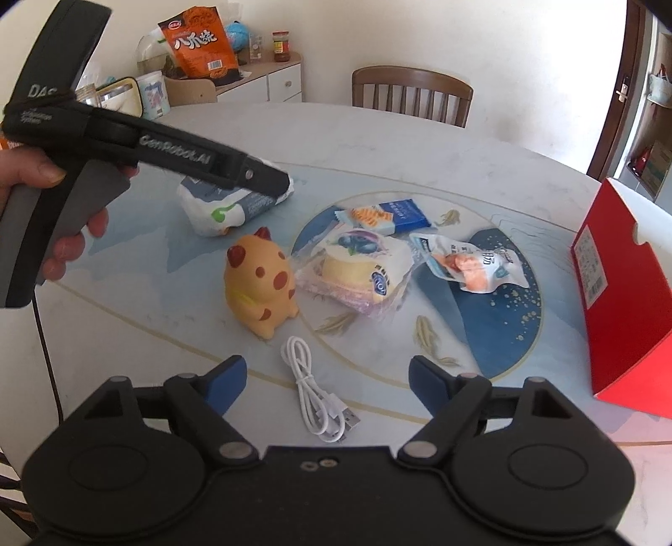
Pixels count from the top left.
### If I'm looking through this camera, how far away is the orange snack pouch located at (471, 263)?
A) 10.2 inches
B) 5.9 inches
A) 10.2 inches

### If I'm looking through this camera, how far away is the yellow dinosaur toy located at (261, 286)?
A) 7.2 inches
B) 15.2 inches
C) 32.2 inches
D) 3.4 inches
A) 7.2 inches

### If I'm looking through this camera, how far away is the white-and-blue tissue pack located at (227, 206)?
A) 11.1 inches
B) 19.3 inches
A) 11.1 inches

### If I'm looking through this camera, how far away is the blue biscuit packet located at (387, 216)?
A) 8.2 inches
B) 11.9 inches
B) 11.9 inches

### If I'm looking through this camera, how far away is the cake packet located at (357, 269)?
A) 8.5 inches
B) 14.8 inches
A) 8.5 inches

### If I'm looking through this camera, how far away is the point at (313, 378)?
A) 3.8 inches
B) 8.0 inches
B) 8.0 inches

